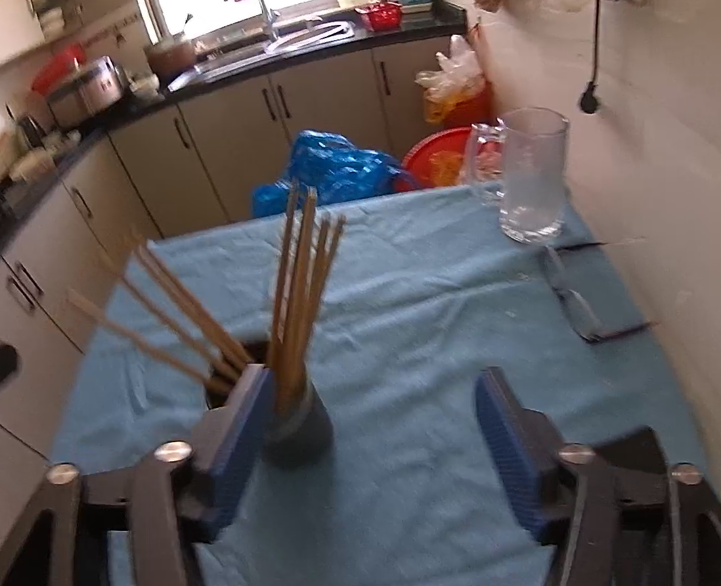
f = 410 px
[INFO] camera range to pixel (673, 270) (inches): 17.1
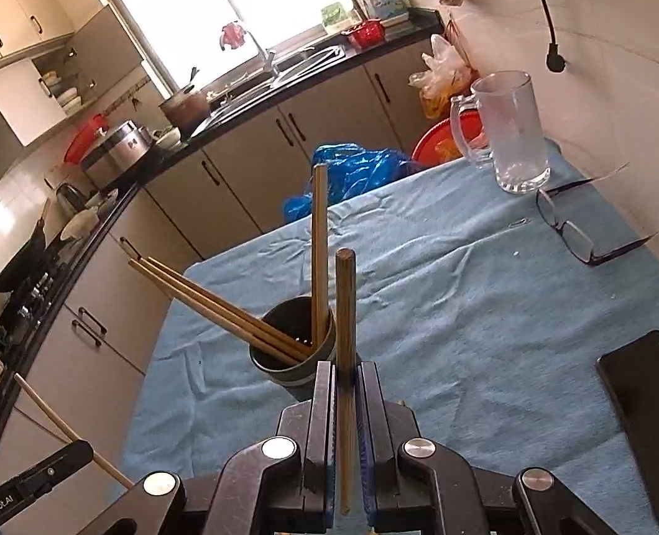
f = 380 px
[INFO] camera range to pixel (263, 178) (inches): 62.2
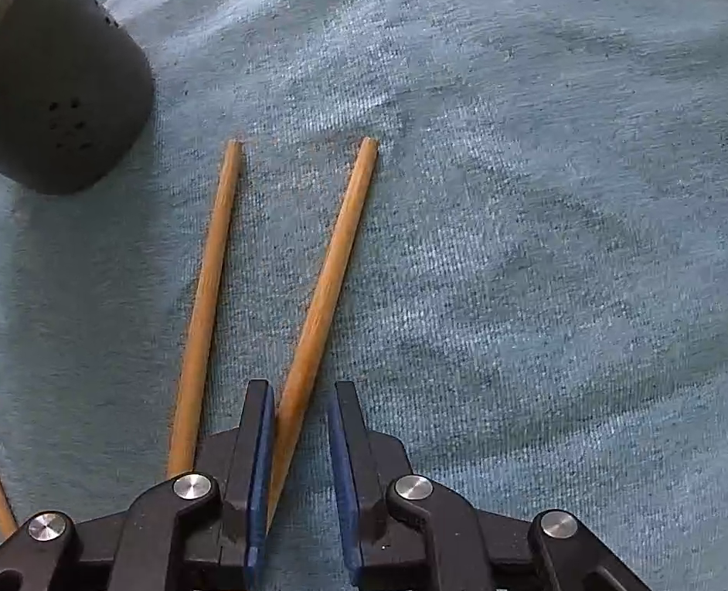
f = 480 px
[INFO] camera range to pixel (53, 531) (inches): 2.4
